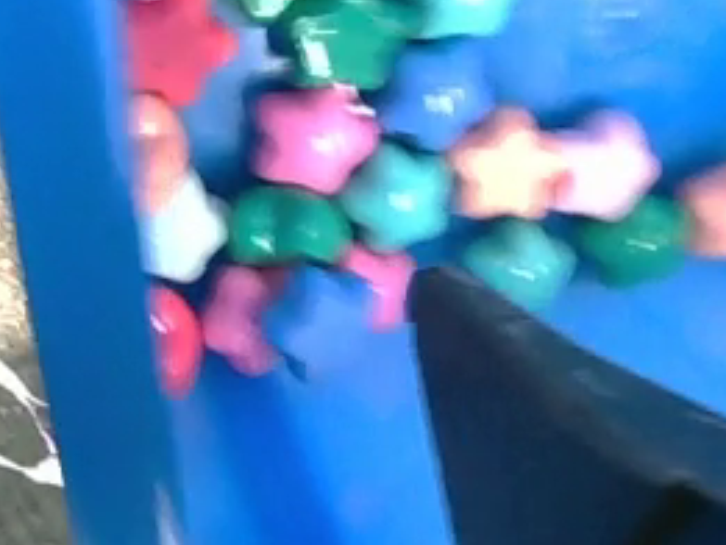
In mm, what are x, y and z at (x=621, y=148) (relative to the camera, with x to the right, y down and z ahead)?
(53, -26, 236)

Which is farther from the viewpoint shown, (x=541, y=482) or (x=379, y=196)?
(x=379, y=196)

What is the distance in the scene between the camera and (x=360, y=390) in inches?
8.84

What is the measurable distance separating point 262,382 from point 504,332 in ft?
0.384

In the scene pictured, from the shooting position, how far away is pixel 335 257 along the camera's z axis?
0.721 feet

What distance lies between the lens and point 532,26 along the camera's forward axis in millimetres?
228

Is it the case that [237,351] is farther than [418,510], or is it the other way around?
[237,351]

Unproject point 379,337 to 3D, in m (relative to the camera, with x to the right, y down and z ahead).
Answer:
(0.003, 0.013, 0.234)

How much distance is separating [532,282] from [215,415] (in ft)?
0.243

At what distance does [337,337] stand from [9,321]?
70 mm

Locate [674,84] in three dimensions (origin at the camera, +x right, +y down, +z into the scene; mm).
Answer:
(68, -42, 247)

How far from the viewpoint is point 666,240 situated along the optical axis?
0.813 ft

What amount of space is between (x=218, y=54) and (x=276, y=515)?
83 mm

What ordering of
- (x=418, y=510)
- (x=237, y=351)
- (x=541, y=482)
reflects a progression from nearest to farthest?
(x=541, y=482)
(x=418, y=510)
(x=237, y=351)

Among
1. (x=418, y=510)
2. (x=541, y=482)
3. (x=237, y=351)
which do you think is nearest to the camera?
(x=541, y=482)

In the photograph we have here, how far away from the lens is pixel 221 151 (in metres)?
0.218

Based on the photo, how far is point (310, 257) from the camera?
0.217 m

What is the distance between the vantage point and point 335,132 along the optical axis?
0.210 metres

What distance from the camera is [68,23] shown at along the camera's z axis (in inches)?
3.52

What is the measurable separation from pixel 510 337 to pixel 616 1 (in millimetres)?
138

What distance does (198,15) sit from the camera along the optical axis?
7.47 inches
